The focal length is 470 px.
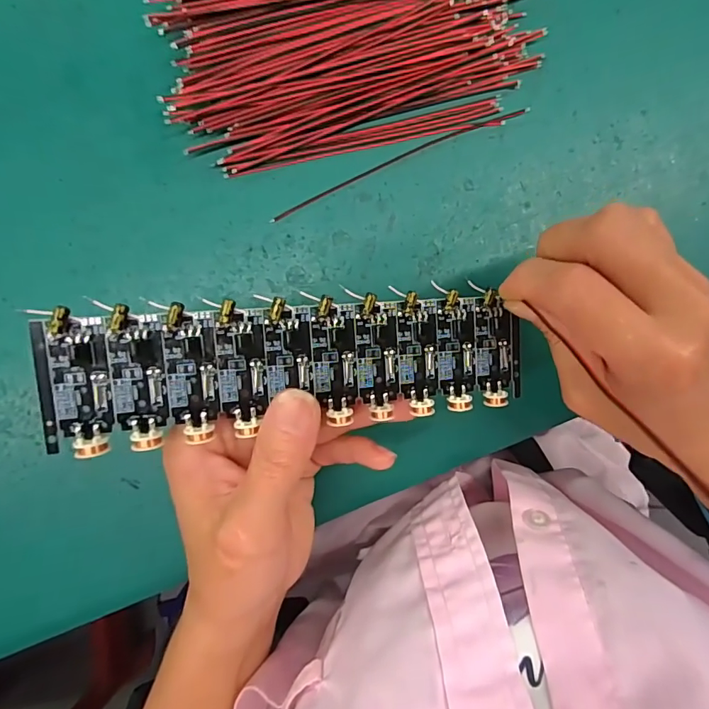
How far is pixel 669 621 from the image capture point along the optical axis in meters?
0.15

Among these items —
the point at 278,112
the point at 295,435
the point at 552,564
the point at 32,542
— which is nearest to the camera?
the point at 295,435

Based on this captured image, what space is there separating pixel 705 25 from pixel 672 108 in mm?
48

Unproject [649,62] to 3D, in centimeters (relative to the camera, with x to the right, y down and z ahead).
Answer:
(15.1, -14.9, 21.4)

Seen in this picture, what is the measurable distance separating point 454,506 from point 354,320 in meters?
0.11

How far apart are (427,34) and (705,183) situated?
16.0 centimetres

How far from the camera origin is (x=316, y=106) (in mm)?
212

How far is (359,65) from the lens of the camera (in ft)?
0.68

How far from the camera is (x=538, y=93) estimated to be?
21.3 cm

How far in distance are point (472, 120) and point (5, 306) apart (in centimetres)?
23.0

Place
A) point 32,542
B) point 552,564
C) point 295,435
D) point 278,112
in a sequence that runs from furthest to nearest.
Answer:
1. point 32,542
2. point 278,112
3. point 552,564
4. point 295,435

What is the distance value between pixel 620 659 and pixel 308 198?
0.735ft

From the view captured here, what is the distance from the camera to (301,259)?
0.737ft

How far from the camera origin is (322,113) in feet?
0.70

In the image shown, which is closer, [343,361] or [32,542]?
[343,361]

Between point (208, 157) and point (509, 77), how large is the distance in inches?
5.74

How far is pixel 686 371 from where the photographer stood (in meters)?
0.13

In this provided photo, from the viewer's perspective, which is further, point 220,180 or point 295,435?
point 220,180

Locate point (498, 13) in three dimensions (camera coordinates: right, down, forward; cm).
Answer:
(6.8, -15.8, 20.3)

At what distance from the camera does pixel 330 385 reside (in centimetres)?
17.2

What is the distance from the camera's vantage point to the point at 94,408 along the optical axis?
0.527 ft

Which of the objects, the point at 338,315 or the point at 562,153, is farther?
the point at 562,153

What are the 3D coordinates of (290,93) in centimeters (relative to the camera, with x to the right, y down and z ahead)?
(-2.6, -11.6, 20.9)
